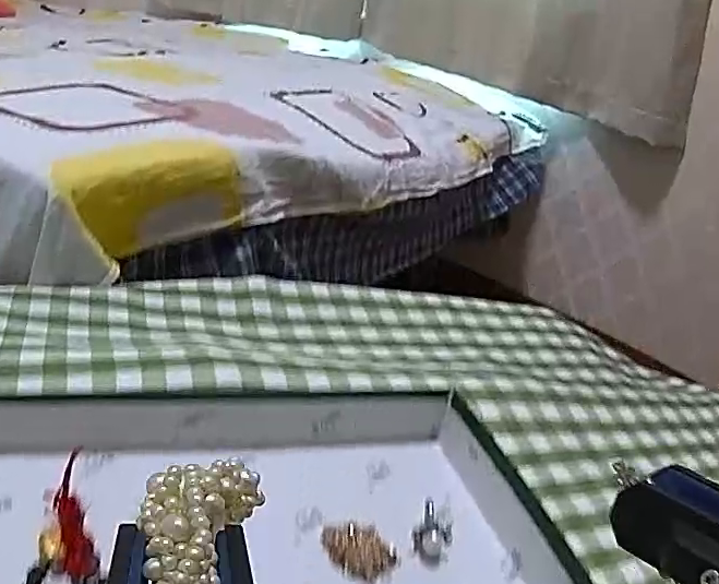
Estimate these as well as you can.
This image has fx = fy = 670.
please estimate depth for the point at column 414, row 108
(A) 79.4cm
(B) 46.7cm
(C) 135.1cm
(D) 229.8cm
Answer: C
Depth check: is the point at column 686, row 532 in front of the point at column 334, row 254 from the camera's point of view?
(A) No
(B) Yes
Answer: B
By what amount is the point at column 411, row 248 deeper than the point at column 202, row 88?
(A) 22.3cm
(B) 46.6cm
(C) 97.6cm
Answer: A
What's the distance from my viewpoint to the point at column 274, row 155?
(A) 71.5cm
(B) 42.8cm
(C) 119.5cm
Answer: A
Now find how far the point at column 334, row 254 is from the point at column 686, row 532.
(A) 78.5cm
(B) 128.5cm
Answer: A
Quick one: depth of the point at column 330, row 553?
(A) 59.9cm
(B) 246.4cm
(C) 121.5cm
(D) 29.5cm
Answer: D
